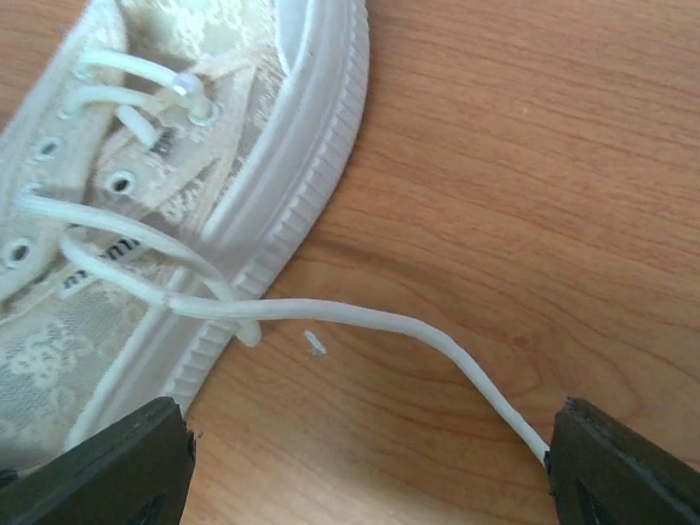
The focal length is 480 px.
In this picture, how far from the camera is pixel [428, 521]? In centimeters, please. 14.7 cm.
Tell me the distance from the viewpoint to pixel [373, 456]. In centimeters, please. 15.5 cm.
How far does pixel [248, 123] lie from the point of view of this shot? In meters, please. 0.133 m.
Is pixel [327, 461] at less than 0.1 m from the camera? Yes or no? No.
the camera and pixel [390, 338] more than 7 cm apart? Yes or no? Yes.
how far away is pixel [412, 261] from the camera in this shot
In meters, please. 0.165 m.
